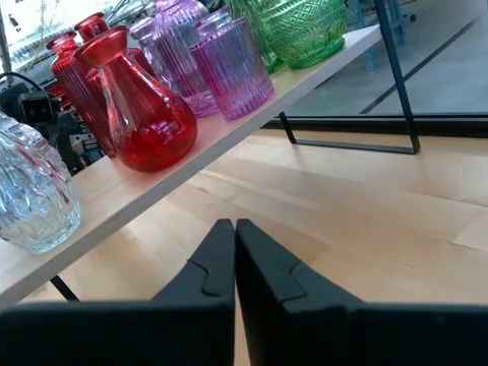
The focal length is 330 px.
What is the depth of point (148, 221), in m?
0.56
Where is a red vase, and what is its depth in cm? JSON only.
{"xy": [151, 118], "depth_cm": 23.9}
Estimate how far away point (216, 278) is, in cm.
6.7
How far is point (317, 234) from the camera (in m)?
0.33
